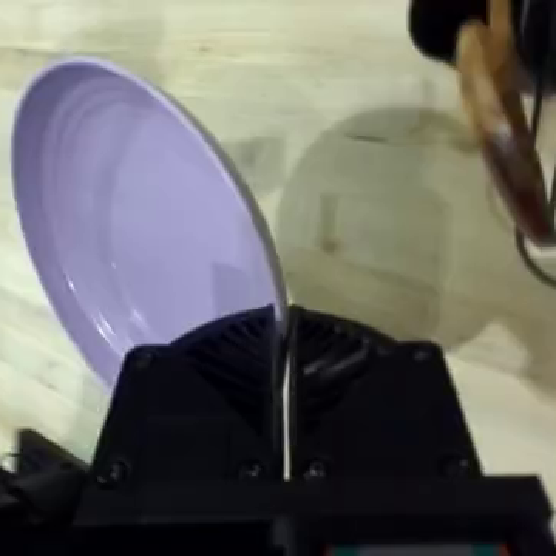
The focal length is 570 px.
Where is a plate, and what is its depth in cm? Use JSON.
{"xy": [144, 226], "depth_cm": 22.7}
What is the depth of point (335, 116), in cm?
43.2
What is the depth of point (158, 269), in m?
0.228
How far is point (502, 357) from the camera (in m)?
0.379
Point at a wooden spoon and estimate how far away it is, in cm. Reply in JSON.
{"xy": [484, 44], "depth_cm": 15.4}
